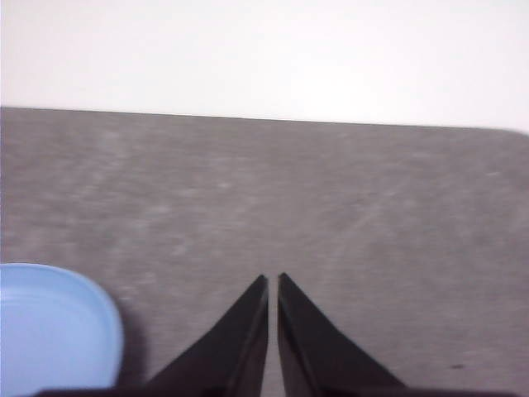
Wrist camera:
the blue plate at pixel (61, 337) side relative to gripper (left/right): left
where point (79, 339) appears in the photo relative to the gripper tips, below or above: below
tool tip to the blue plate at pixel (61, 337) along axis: 10.4 cm
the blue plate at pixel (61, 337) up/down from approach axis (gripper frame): 11.3 cm down
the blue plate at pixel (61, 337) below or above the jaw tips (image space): below
